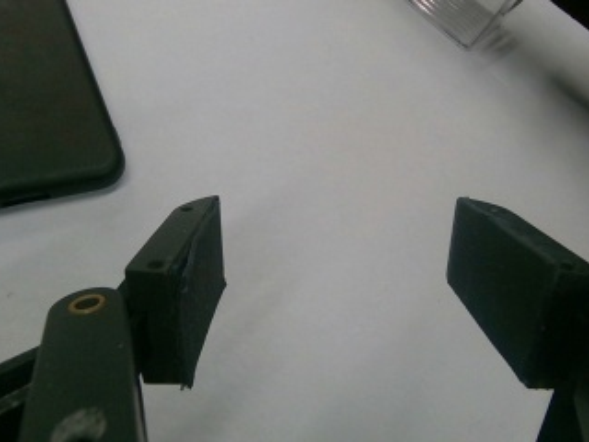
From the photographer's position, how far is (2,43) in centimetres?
16.9

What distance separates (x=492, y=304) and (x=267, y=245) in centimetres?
10.5

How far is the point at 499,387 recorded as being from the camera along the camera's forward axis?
181 mm

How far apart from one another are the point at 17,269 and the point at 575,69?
472 millimetres

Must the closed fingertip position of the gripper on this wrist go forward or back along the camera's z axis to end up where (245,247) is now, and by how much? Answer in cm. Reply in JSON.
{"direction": "forward", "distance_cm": 5.9}

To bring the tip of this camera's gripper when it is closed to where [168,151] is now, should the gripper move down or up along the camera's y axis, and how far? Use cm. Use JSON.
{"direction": "up", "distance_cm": 3.8}

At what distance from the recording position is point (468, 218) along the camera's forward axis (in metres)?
0.097

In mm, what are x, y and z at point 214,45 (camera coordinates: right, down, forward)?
(-46, -101, 227)

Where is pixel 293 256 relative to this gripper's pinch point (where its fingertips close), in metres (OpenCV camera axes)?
(-0.011, 0.009, 0.065)

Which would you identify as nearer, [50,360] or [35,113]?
[50,360]

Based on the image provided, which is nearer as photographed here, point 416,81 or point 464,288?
point 464,288

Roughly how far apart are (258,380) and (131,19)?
19.7 cm

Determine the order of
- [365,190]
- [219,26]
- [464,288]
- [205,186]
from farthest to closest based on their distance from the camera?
[219,26], [365,190], [205,186], [464,288]

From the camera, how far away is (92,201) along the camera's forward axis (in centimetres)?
15.9

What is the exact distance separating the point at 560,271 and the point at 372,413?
0.361 feet

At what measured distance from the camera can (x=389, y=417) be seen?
0.157 metres

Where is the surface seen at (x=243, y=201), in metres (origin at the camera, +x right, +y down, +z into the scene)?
(-0.023, -0.009, 0.183)

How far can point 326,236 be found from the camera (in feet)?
0.620

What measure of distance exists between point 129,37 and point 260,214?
0.396 feet

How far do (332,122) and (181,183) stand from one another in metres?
0.098

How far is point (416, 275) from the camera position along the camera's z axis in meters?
0.196

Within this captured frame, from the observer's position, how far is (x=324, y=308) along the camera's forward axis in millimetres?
171

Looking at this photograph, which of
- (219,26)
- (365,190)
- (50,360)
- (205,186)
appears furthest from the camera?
(219,26)

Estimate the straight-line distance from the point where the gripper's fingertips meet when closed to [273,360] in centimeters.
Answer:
6.4

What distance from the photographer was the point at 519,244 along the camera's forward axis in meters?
0.079

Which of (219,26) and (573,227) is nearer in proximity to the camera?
(219,26)

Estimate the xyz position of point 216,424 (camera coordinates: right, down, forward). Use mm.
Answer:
(-27, 69, 135)
